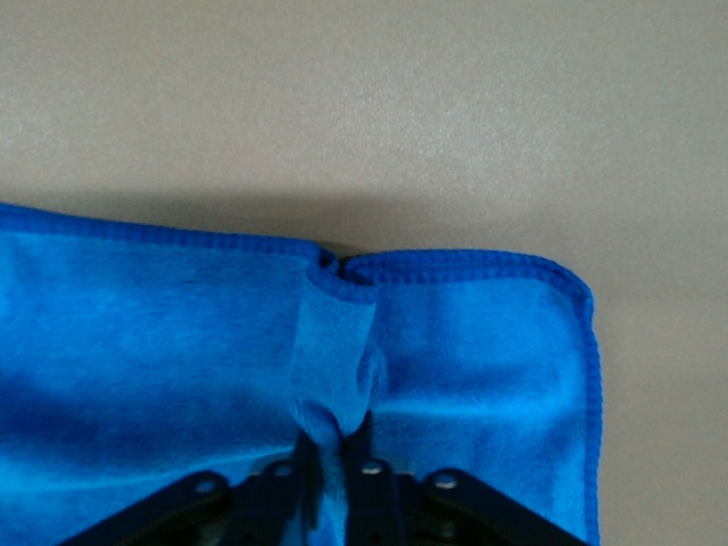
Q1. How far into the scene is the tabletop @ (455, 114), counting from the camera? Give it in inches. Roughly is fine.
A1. 5 inches

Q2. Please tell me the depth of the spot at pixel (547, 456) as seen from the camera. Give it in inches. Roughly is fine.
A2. 6 inches

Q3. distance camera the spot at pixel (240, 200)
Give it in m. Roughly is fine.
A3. 0.14 meters

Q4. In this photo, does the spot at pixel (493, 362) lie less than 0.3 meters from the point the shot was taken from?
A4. yes

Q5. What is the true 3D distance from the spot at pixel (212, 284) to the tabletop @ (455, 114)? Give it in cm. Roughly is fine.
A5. 9 centimeters

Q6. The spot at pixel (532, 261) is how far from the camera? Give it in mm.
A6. 146 millimeters

